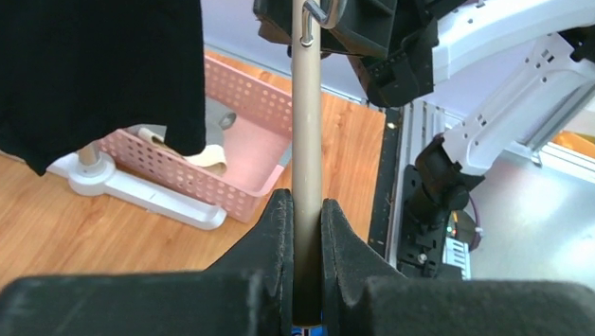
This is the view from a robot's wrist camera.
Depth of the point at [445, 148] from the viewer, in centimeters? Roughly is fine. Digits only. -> 56
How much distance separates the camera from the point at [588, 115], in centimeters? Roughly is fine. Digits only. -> 171
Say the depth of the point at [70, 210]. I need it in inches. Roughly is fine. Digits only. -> 21
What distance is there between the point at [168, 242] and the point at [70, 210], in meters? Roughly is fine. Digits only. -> 0.13
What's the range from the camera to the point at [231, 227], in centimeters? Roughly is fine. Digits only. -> 57
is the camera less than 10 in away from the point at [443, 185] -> No
